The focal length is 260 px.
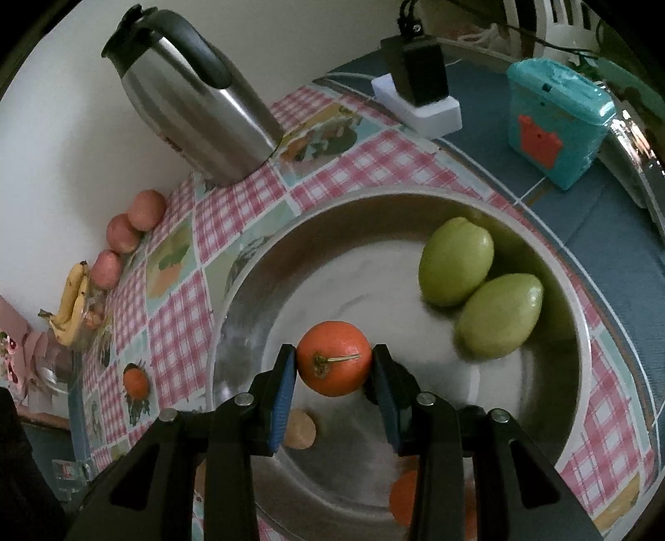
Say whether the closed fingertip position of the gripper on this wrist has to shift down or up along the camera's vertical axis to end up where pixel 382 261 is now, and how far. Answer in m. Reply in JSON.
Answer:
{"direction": "up", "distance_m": 0.053}

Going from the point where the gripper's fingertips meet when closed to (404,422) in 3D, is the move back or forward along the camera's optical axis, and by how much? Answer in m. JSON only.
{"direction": "back", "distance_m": 0.059}

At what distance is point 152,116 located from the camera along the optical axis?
18.1cm

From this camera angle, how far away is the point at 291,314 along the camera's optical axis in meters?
0.182

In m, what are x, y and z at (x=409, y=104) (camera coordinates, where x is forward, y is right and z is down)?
(0.185, 0.072, -0.168)

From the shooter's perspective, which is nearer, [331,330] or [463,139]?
[331,330]

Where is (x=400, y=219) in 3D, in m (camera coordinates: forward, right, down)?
(0.158, 0.045, -0.043)

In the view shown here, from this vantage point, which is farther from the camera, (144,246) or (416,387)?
(144,246)

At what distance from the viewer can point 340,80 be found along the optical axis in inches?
11.74

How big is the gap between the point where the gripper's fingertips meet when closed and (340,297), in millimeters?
54

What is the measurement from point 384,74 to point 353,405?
40.4 centimetres

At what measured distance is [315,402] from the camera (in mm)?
155

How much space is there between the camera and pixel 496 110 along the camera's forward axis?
17.8 cm

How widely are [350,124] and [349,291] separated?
19.5 cm

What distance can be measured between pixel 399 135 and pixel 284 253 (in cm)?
16.0

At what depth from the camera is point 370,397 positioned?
14.3cm

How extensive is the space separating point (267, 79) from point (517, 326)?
460 millimetres

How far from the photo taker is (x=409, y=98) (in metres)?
0.175

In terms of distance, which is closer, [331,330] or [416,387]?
[416,387]

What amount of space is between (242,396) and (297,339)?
0.098 meters

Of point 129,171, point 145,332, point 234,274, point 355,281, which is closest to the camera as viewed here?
point 355,281

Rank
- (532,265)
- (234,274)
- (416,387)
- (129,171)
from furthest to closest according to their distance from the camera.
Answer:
(129,171)
(234,274)
(532,265)
(416,387)

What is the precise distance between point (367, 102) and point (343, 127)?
2.14 inches

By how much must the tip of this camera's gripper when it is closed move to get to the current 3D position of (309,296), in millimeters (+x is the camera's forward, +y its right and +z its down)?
(53, -17, -29)

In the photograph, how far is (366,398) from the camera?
0.475 ft

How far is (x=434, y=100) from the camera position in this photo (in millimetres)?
171

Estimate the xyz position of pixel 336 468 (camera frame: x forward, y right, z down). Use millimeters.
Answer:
(133, 4, 116)
